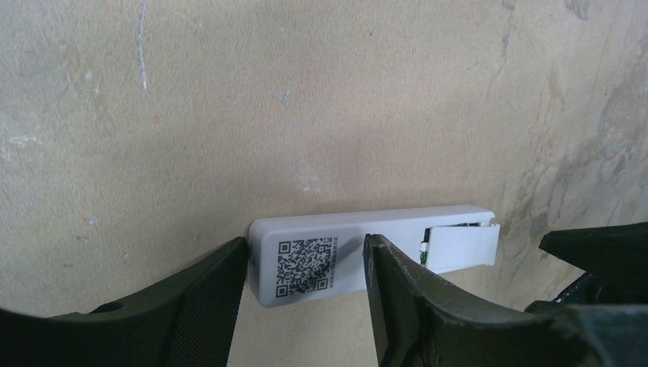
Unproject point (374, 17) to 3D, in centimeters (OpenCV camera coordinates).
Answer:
(2.5, -8.1, 16.1)

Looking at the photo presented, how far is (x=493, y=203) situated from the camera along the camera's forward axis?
0.232 meters

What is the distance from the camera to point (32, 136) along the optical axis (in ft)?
0.366

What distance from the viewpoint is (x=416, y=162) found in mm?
192

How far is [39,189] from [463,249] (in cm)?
19.8

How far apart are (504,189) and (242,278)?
19.5 centimetres

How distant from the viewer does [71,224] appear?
0.398 ft

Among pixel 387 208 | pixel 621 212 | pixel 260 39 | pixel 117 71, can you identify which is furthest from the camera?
pixel 621 212

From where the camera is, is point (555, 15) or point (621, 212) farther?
point (621, 212)

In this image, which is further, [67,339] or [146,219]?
[146,219]

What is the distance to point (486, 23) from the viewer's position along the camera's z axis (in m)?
0.196

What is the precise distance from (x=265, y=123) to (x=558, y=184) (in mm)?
250

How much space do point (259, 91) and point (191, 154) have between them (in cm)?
3.9

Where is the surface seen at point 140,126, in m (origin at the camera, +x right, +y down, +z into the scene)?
(-0.069, -0.022, 0.125)

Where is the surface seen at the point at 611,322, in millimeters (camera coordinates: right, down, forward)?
(29, 14, 33)

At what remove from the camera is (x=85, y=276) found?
0.127m

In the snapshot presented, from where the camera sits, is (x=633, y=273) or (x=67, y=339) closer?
(x=67, y=339)

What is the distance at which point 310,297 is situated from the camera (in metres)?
0.150

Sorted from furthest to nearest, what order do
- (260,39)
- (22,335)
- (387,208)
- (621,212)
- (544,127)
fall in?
1. (621,212)
2. (544,127)
3. (387,208)
4. (260,39)
5. (22,335)

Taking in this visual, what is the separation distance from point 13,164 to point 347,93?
0.433 ft

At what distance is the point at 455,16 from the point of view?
0.184 m

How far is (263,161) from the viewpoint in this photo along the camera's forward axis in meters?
0.150
